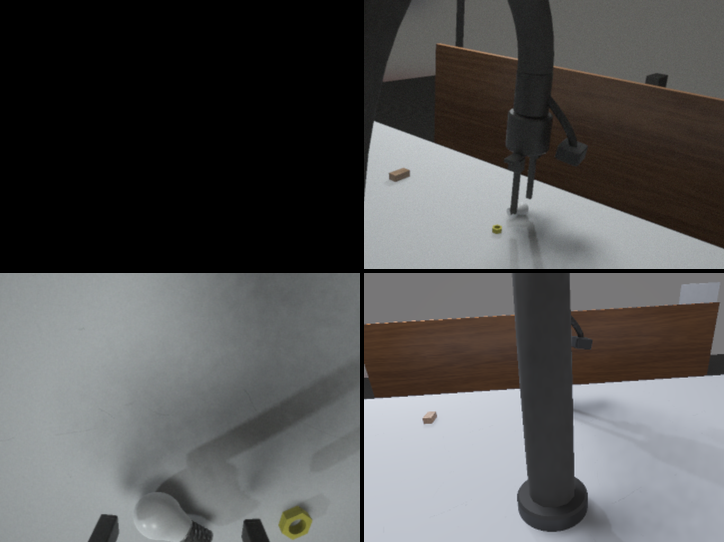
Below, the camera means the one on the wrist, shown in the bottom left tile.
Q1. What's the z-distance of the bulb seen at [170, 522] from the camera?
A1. 0.126 m

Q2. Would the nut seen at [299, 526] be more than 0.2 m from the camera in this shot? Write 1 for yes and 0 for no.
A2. 0

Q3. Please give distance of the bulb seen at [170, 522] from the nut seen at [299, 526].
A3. 0.076 m

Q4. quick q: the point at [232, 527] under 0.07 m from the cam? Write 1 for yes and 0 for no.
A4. 0

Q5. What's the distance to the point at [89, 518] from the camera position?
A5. 0.153 m

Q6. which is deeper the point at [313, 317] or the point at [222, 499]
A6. the point at [222, 499]

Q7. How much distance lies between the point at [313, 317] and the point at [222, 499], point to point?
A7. 0.103 m

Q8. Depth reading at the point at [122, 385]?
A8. 0.136 m

